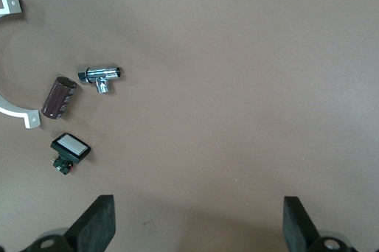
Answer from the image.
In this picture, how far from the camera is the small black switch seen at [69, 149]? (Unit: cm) The depth is 44.0 cm.
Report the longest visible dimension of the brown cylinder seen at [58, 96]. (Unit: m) I make the brown cylinder seen at [58, 96] about 0.067 m.
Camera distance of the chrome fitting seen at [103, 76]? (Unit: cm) Somewhere near 41.8 cm.
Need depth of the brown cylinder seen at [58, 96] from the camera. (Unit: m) About 0.427 m.
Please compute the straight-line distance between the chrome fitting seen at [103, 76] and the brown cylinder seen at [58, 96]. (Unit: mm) Straight line: 77 mm.
